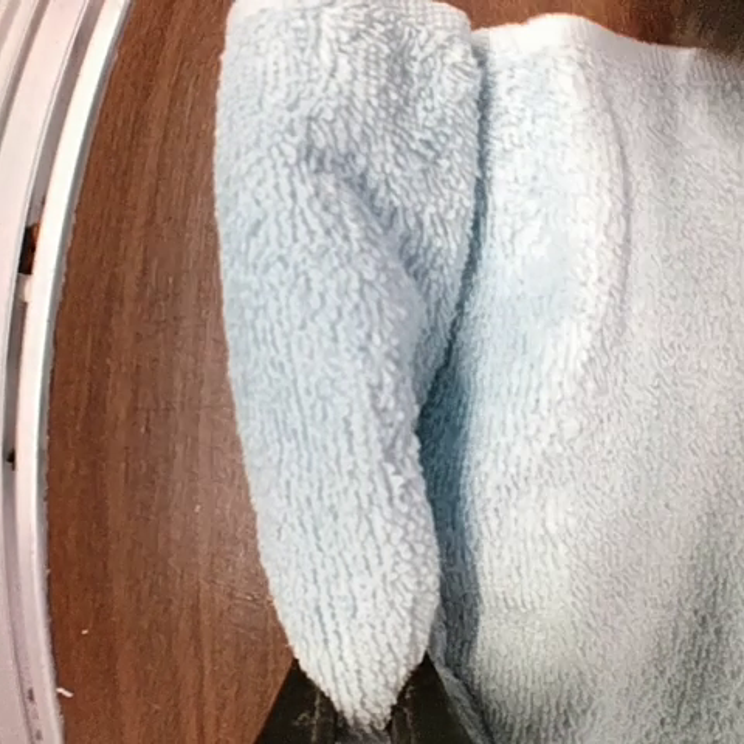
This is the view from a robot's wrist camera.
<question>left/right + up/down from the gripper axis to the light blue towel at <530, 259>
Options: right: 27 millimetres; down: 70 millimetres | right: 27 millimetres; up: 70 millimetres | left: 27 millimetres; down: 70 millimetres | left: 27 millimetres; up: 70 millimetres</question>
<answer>right: 27 millimetres; up: 70 millimetres</answer>
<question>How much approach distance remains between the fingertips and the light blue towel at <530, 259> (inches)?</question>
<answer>0.8 inches</answer>
